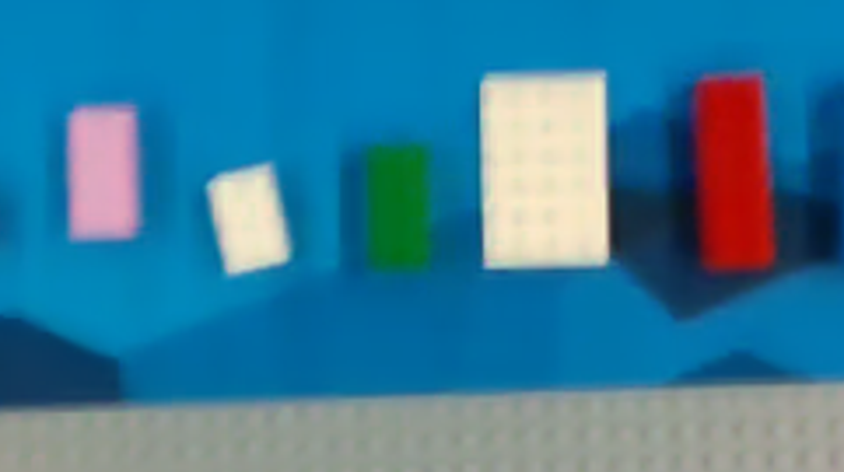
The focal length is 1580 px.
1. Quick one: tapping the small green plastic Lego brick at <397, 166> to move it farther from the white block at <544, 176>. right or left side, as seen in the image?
Right.
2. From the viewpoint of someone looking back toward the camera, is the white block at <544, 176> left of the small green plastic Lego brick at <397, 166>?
Yes.
